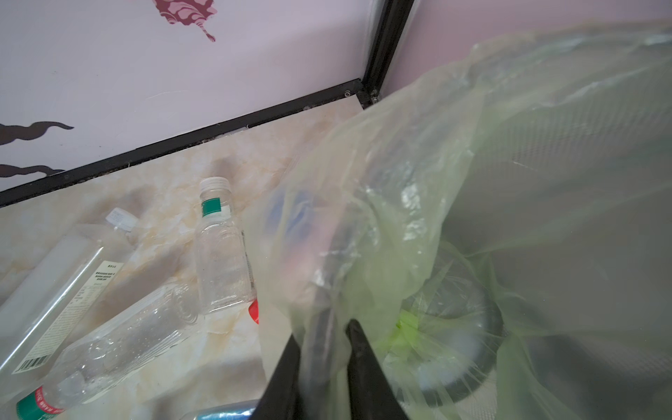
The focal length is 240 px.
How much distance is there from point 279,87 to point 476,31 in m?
0.297

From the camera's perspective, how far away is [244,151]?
0.386 metres

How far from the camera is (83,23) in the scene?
9.84 inches

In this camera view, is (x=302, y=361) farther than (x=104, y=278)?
No

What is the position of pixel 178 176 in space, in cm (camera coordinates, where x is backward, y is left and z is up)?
(-36.6, 22.9, 3.4)

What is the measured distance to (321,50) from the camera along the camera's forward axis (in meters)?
0.393

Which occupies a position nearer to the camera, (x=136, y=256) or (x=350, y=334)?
(x=350, y=334)

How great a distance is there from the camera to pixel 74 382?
246 millimetres

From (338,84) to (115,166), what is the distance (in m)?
0.409

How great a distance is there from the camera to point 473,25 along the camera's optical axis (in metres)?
0.270

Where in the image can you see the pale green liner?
(418,152)

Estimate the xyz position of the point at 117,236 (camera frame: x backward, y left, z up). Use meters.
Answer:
(-0.296, 0.262, -0.043)

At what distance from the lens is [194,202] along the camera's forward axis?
0.355 metres

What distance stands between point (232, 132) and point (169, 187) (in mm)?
128

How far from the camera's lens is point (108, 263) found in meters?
0.289

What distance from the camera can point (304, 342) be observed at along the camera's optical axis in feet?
0.229

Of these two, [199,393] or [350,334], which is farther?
[199,393]

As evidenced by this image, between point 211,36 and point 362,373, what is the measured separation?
1.266ft
